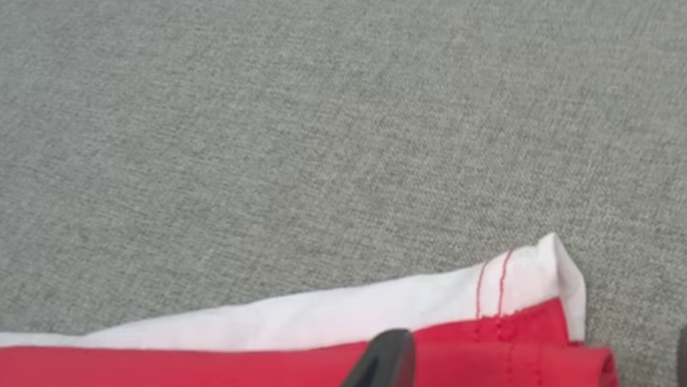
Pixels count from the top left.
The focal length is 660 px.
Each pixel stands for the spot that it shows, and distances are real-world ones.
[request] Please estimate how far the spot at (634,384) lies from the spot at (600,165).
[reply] I get 6.2 centimetres.
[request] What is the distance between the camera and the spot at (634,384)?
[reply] I'd estimate 13.1 centimetres.
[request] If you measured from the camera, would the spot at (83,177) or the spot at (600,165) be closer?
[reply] The closer one is the spot at (600,165).
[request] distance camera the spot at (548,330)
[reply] 13.4 centimetres, roughly.
